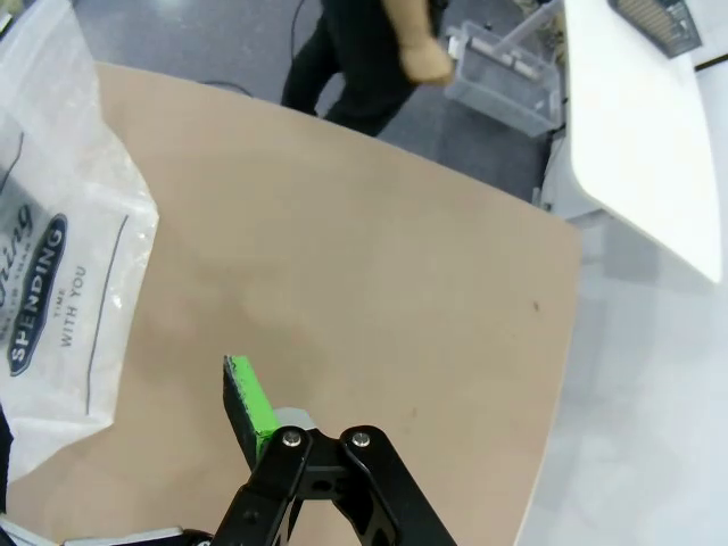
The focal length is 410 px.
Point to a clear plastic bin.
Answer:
(501,68)

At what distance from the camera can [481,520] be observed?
41.3 centimetres

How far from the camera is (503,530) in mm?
406

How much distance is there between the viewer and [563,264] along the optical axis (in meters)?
0.432
